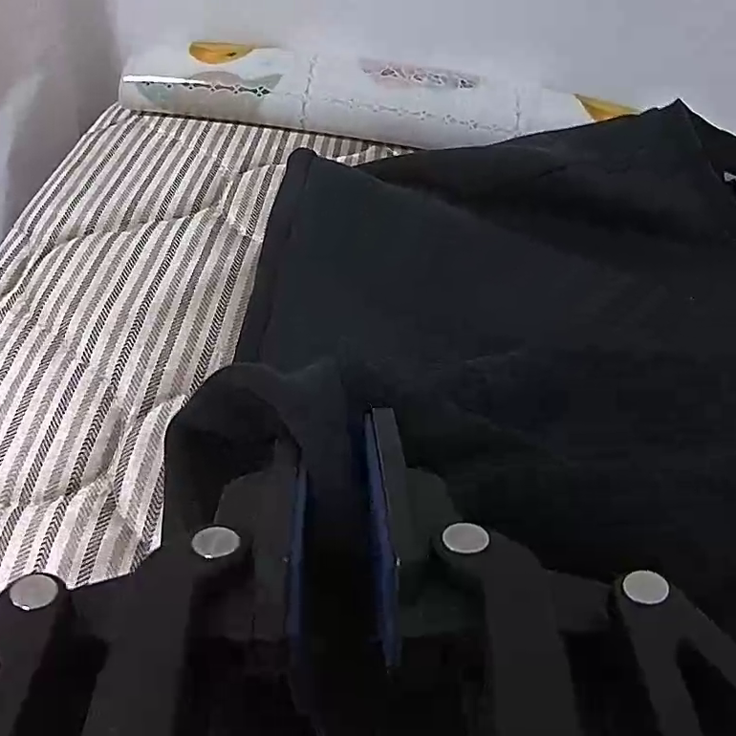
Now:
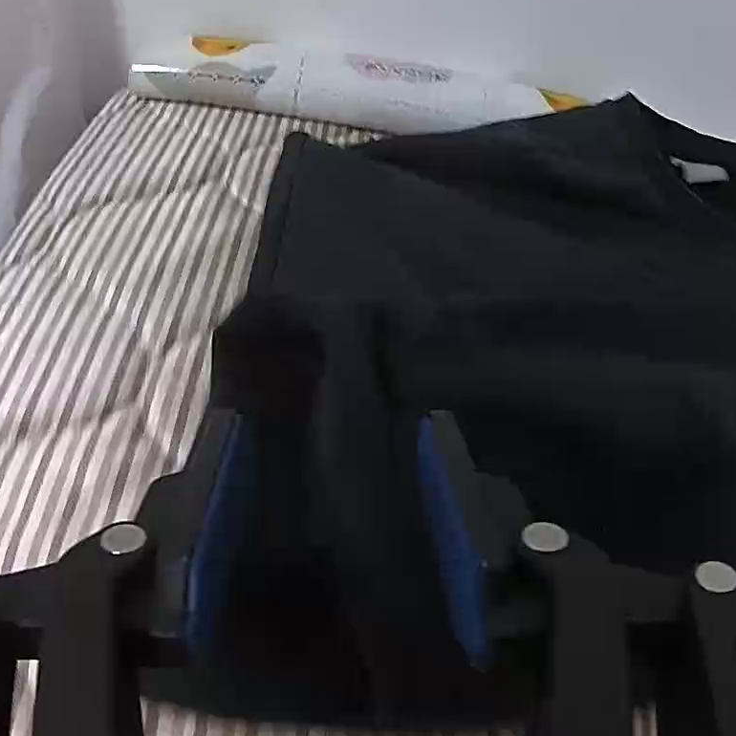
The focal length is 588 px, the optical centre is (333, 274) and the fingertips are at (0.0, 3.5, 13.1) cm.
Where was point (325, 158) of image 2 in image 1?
[333, 179]
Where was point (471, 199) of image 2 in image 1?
[498, 224]
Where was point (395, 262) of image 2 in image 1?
[406, 301]
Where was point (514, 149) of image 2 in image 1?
[550, 165]
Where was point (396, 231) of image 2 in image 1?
[415, 268]
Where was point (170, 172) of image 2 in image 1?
[161, 197]
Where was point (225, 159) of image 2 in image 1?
[223, 181]
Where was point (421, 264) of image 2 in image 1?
[435, 303]
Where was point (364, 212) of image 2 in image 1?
[378, 246]
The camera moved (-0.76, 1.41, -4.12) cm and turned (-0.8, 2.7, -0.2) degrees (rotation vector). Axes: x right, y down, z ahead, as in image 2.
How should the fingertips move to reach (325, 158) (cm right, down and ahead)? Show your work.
Match in image 1: (333, 179)
Lens distortion: small
Corrected for the turn = (333, 179) rotated by (0.8, -2.7, 0.2) degrees = (306, 170)
Parallax in x = 306 - 325 = -19 px
Pixels from centre = 306 - 333 = -27 px
Depth = (focal length · move right - pixels from centre · move ahead) / parallax = (588 · (-0.76) - (-27) · (-4.12)) / (-19) = (-446.88 - 111.24) / (-19) = -558.12 / (-19) = 29.4 cm
Right of the camera = (x - centre x) · depth / focal length = (325 - 333) · 29.4 / 588 = -0.4 cm
Down from the camera = (y - centre y) · depth / focal length = (158 - 274) · 29.4 / 588 = -5.8 cm
From the fingertips = (right, down, depth) - fingertips = (-0.4, -5.8, 29.4) - (0.0, 3.5, 13.1) = (-0.4, -9.3, 16.3) cm
Between the fingers? no
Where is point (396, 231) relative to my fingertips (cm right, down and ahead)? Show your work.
Match in image 1: (415, 268)
Lens distortion: small
Corrected for the turn = (415, 268) rotated by (0.8, -2.7, 0.2) degrees = (387, 260)
Parallax in y = 260 - 231 = 29 px
Pixels from centre = 260 - 274 = -14 px
Depth = (focal length · move down - pixels from centre · move ahead) / parallax = (588 · 1.41 - (-14) · (-4.12)) / 29 = (829.08 - 57.68) / 29 = 771.4 / 29 = 26.6 cm
Right of the camera = (x - centre x) · depth / focal length = (396 - 333) · 26.6 / 588 = 2.9 cm
Down from the camera = (y - centre y) · depth / focal length = (231 - 274) · 26.6 / 588 = -1.9 cm
From the fingertips = (right, down, depth) - fingertips = (2.9, -1.9, 26.6) - (0.0, 3.5, 13.1) = (2.9, -5.4, 13.5) cm
Between the fingers? no
